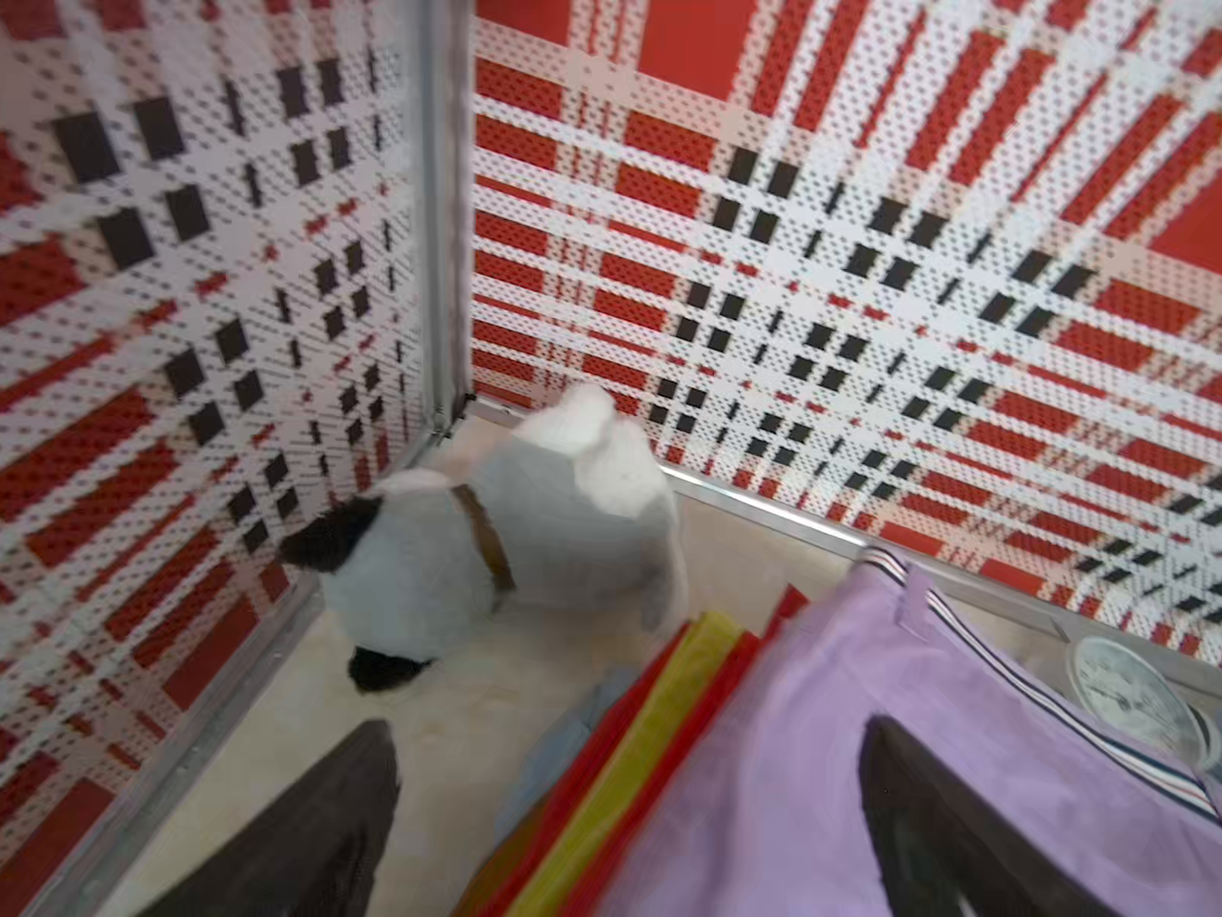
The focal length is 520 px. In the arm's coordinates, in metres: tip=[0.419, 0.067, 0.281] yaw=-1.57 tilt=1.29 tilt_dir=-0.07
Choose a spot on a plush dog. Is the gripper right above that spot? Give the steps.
Plush dog: pixel (500, 533)
Going straight down, the gripper lands at: (534, 901)
Error right in the picture ≈ -0.042 m
Error up in the picture ≈ 0.180 m
Picture right, in the arm's axes = (cos(yaw), sin(yaw)) = (cos(-1.57), sin(-1.57)) = (0.001, -1.000)
Picture up, in the arm's axes = (-sin(yaw), cos(yaw)) = (1.000, 0.001)
Move = error right * picture right + error up * picture up = -0.042 * (0.001, -1.000) + 0.180 * (1.000, 0.001) = (0.180, 0.042) m
Goal = tip + move = (0.419, 0.067) + (0.180, 0.042) = (0.599, 0.109) m
Distance to move = sqrt(0.180^2 + 0.042^2) = 0.185 m
Lined up (within 0.02 m)? 0.185 >= 0.02, so no
